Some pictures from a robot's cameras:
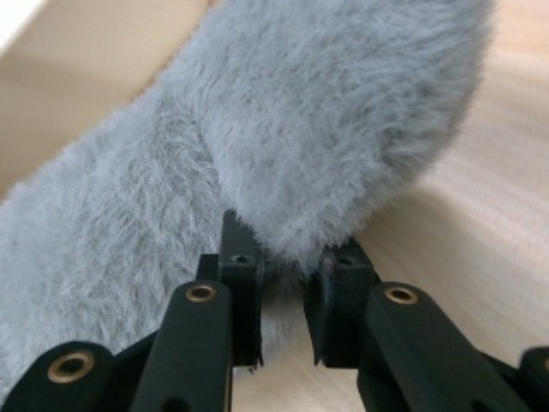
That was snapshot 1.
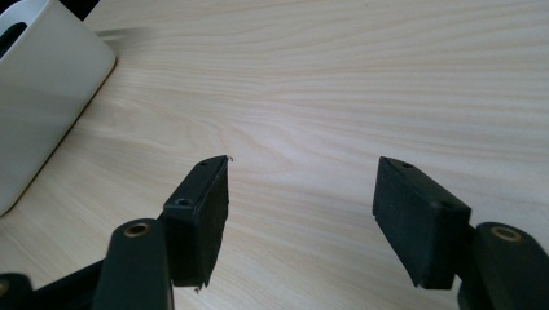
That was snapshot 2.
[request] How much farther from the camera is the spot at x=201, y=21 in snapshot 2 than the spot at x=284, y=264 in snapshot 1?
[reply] 0.253 m.
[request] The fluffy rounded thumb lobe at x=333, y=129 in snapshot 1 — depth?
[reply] 0.087 m.
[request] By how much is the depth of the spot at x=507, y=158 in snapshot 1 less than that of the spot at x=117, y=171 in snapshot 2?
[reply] 0.121 m.
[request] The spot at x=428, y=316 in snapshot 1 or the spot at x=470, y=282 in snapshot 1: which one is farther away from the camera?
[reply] The spot at x=470, y=282 in snapshot 1.
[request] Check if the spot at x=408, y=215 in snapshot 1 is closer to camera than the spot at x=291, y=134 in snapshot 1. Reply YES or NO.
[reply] NO.
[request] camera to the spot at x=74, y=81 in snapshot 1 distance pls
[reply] 0.242 m.
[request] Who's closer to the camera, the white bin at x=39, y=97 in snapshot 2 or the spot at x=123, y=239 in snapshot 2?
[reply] The spot at x=123, y=239 in snapshot 2.
